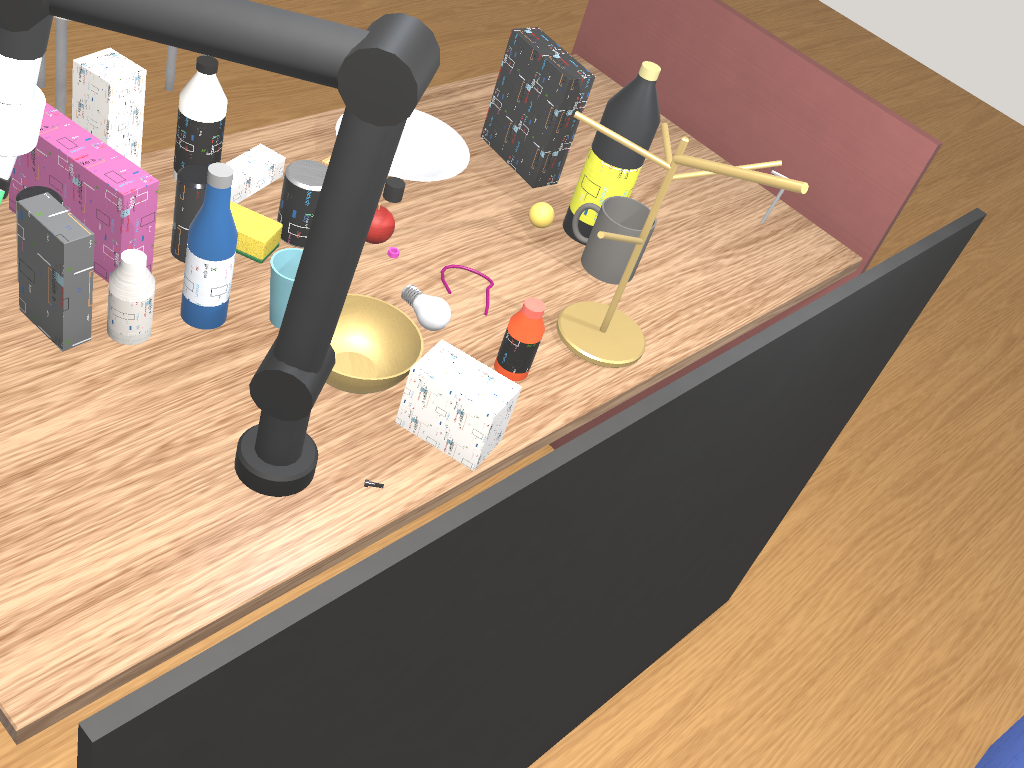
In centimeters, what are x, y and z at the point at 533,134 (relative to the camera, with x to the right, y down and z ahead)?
(3.7, -42.4, 192.1)

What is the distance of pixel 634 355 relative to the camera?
167.3 cm

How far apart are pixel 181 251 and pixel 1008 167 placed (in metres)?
4.338

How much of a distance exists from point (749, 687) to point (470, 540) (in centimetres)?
154.0

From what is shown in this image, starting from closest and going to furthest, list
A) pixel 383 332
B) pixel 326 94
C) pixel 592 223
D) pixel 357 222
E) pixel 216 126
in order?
pixel 357 222
pixel 383 332
pixel 216 126
pixel 592 223
pixel 326 94

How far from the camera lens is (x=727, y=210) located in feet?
6.848

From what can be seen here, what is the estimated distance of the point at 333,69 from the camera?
97.5cm

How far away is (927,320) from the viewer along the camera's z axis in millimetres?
3821

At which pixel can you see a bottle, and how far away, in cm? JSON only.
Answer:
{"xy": [612, 158], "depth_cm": 176.6}

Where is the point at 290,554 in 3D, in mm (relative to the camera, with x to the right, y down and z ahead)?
(-248, 191, 1264)

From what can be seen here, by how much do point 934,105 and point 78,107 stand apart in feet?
14.900

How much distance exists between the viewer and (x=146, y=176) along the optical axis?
1.434 m

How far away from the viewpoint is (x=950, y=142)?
4.954 meters

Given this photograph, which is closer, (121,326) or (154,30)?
(154,30)

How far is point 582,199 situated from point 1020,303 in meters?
2.831

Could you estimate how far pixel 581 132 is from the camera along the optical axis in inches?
84.67

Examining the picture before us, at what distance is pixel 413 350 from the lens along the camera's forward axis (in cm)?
150.1

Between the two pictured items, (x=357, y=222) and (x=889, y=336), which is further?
(x=889, y=336)
